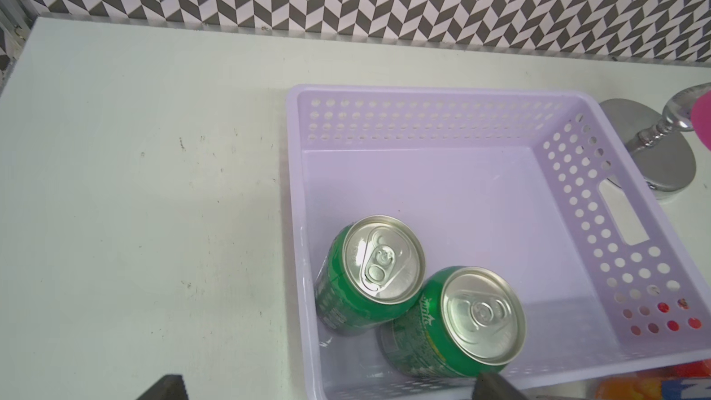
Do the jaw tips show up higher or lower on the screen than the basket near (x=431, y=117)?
lower
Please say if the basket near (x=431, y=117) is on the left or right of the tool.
right
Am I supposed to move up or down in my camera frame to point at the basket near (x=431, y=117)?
up
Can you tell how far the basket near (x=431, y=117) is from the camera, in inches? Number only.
13.2
